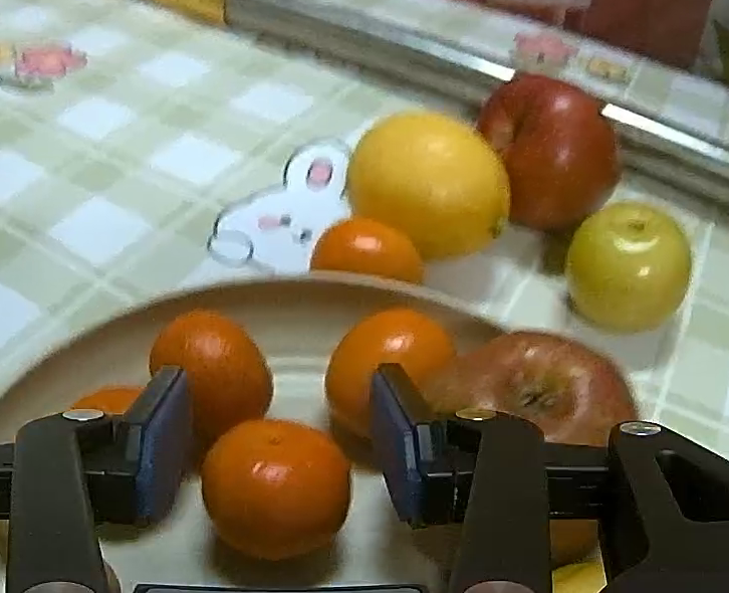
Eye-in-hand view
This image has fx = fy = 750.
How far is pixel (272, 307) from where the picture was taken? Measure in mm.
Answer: about 241 millimetres
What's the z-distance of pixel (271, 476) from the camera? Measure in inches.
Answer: about 6.2 inches
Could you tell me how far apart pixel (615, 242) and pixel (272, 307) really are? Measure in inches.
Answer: about 4.7 inches
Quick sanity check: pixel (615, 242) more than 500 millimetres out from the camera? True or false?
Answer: false
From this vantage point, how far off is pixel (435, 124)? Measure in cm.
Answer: about 27.2 centimetres
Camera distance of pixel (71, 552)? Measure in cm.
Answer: about 6.6 centimetres
